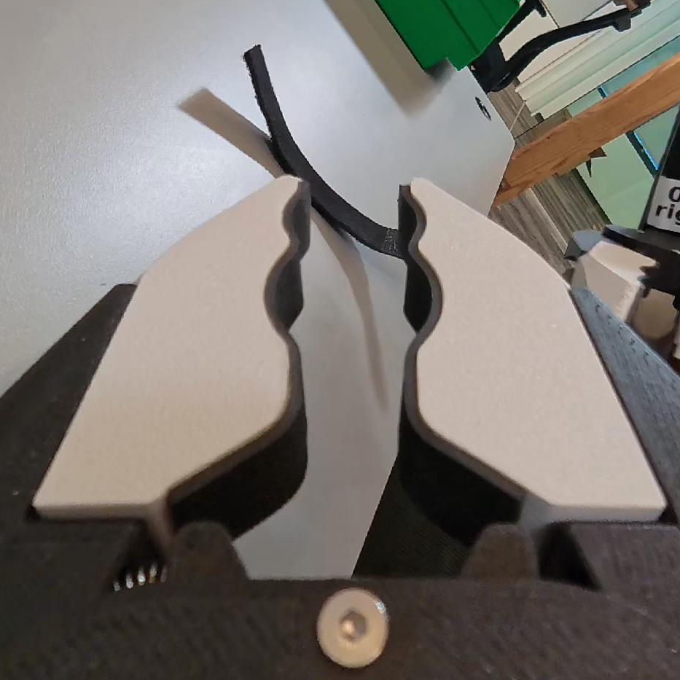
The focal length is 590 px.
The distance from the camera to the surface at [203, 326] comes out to nine centimetres.
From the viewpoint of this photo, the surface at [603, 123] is two hundred sixty-four centimetres away.
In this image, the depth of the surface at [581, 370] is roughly eight centimetres.
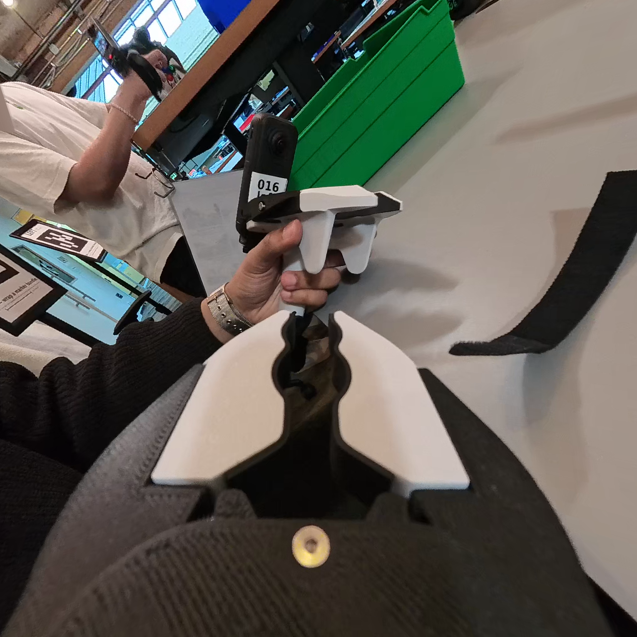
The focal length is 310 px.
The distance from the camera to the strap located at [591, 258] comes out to sixteen centimetres.
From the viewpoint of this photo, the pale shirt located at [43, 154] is seventy-one centimetres away.
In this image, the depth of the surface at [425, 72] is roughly thirty-nine centimetres.
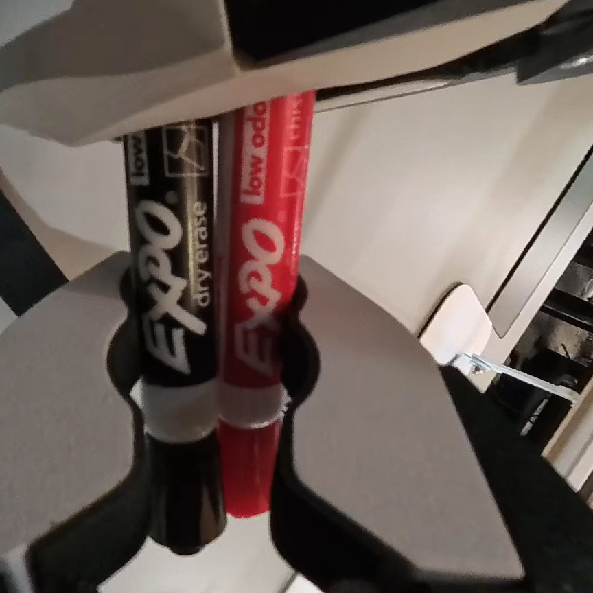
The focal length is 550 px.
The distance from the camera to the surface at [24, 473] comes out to seven centimetres.
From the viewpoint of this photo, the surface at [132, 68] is seven centimetres away.
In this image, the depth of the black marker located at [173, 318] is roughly ten centimetres.
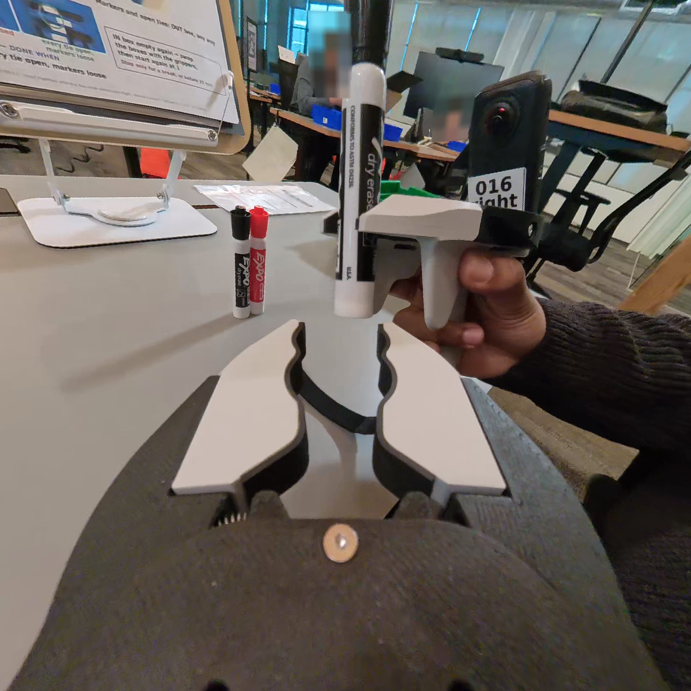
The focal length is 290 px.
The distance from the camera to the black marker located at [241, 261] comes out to twenty-nine centimetres.
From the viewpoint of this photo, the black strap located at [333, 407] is twenty-six centimetres away.
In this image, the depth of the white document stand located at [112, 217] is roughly forty-three centimetres.
